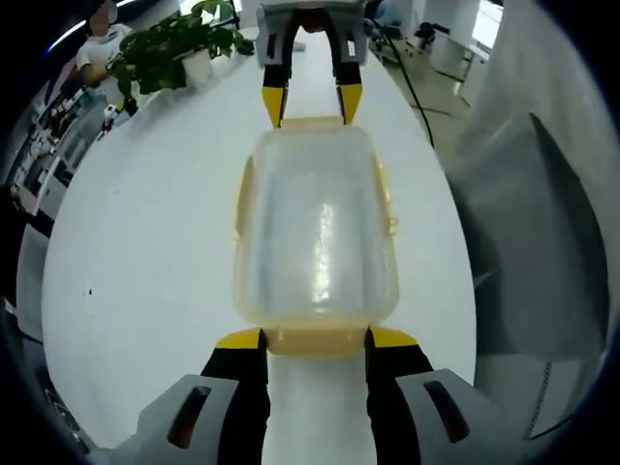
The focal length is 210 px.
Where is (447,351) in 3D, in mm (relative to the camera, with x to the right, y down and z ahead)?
(143, 128, 162)

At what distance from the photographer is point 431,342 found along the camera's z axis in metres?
0.168

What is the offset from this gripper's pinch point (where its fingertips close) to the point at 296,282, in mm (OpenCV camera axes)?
(-15, -4, 65)

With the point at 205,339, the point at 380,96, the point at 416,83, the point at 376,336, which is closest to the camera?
the point at 376,336

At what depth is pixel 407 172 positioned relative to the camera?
0.252m

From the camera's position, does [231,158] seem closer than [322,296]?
No

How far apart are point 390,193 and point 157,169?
386 millimetres

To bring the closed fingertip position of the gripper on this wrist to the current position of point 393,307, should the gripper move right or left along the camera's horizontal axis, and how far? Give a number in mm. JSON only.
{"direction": "right", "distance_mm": 79}

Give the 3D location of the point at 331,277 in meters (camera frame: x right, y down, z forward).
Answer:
(0.015, 0.042, 0.190)

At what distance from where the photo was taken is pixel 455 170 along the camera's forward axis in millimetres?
246

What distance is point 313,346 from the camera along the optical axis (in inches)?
4.25

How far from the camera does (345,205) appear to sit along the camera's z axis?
0.219m

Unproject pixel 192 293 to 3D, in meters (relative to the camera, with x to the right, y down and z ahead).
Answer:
(-0.139, 0.068, 0.195)

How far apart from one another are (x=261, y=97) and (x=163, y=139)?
22.8 centimetres

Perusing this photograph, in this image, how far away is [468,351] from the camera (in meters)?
0.158

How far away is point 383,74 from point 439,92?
235.8 centimetres

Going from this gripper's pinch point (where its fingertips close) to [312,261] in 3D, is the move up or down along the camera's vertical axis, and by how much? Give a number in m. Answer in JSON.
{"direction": "up", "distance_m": 0.024}

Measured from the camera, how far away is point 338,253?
19.9 cm

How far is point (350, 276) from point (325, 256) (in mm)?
31

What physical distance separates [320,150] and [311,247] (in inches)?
5.14

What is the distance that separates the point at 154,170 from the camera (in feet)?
0.912

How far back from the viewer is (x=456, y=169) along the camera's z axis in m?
0.246

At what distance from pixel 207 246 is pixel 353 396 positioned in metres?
0.227

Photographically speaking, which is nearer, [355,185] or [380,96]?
[355,185]

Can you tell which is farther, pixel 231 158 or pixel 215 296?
pixel 231 158

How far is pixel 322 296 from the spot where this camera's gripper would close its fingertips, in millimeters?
60

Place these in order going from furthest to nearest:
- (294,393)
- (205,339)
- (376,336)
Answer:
(205,339) > (294,393) > (376,336)
